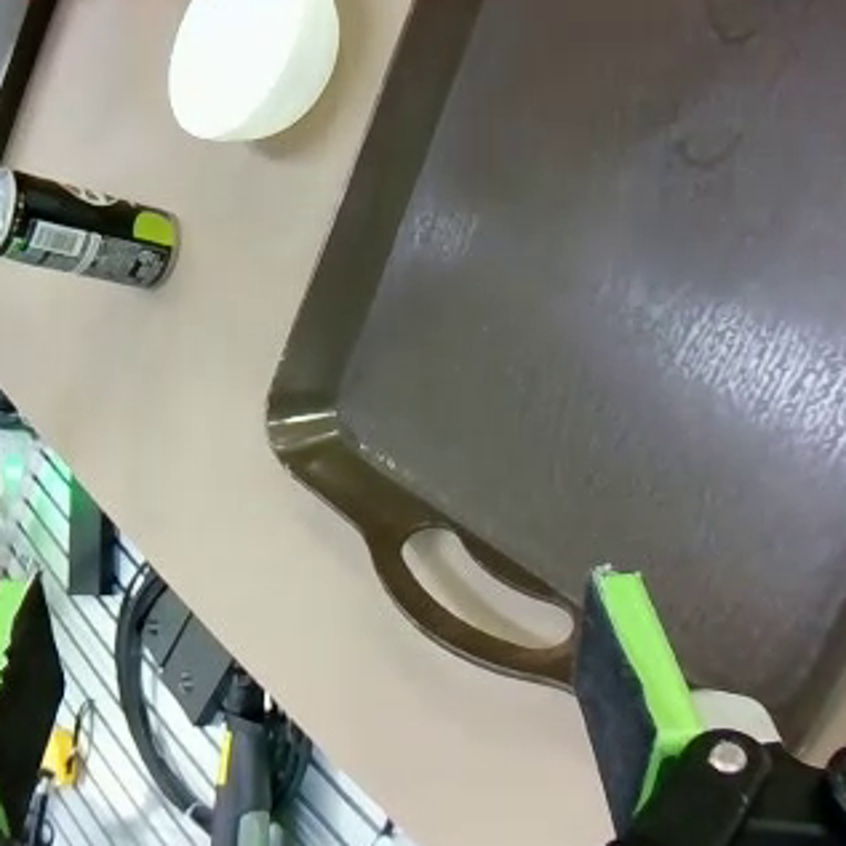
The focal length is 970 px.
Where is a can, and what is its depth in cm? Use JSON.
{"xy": [33, 220], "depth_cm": 52.4}
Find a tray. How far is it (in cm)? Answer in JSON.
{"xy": [655, 297], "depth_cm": 33.9}
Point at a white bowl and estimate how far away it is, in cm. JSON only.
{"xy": [257, 33], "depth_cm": 47.8}
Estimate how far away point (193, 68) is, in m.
0.518
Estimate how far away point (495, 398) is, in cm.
38.8
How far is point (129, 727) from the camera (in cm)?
78.3
